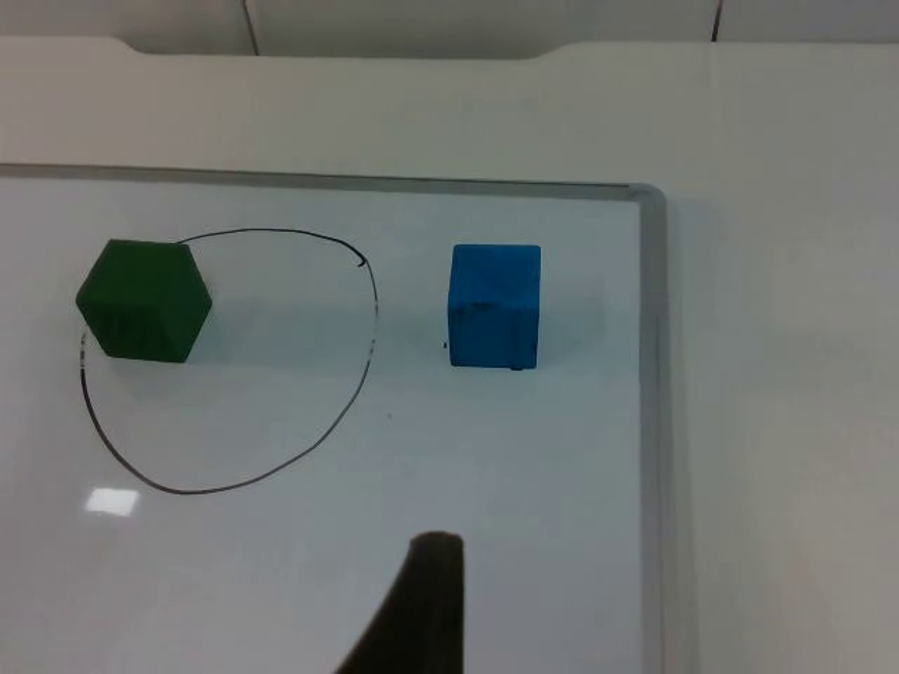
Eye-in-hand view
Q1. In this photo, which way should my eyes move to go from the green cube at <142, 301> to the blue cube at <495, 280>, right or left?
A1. right

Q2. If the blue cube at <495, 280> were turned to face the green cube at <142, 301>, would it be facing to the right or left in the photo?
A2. left

